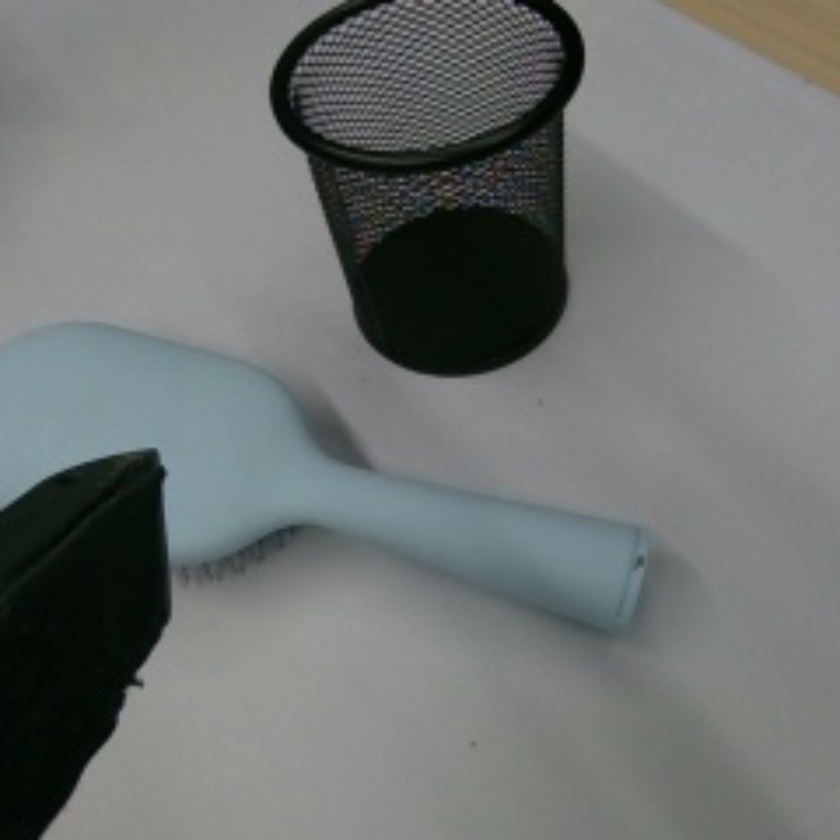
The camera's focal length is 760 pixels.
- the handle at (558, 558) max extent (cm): 9.5
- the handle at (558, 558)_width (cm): 2.4
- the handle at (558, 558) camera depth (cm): 20.4
